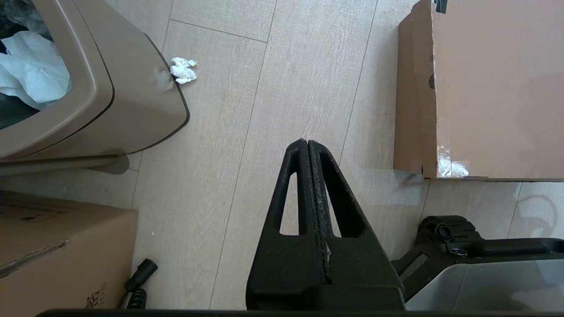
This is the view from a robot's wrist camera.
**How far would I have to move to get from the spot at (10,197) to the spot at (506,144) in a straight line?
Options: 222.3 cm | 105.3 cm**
105.3 cm

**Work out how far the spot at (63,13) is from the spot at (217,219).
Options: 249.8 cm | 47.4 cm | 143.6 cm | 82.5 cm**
47.4 cm

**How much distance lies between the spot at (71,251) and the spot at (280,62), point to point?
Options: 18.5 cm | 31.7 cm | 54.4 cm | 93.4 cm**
54.4 cm

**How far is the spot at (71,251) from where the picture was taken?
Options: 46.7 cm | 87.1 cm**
46.7 cm

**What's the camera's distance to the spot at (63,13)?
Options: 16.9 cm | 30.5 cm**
30.5 cm

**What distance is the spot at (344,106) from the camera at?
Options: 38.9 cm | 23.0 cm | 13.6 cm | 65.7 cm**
65.7 cm

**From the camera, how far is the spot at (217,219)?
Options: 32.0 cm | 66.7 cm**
66.7 cm

